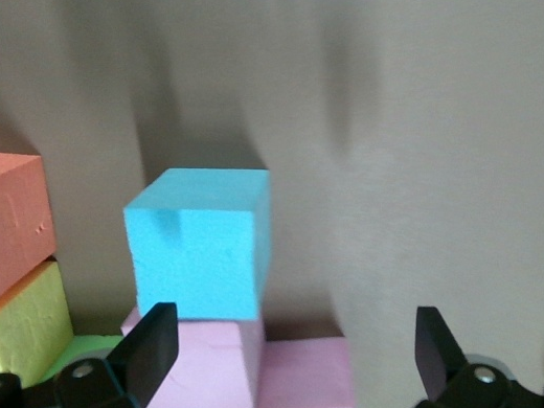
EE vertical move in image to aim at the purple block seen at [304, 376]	Down
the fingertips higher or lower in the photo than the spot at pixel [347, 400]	Higher
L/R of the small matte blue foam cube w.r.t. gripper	Left
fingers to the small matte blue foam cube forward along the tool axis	0.9 inches
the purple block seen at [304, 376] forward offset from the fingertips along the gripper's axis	2.9 inches
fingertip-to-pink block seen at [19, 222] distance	6.6 inches
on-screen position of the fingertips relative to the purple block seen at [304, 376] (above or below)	Above
